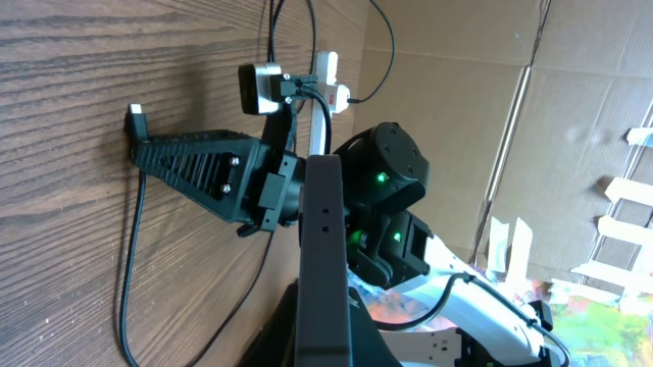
Operator: What's the depth to point [177, 318]? (in cm) Just the number.
Robot: 34.7
Operator: Please tell me the depth of point [254, 275] as seen from the camera. (in cm) Just the number.
Robot: 52.2
Operator: Could you work out the distance between point [297, 206] and point [85, 85]? (in cm) Just the number.
Robot: 17.1
Operator: Compute the depth of point [419, 207] in camera coordinates. (in cm) Just the number.
Robot: 104.7
Operator: Identify whichever of point [100, 332] and point [391, 106] lies farther from the camera.
Robot: point [391, 106]
Operator: What is the depth value of point [297, 206]? (in cm) Just the number.
Robot: 28.8
Operator: If I'm looking through this camera, how far away is point [85, 85]? (in cm) Just the number.
Robot: 20.8
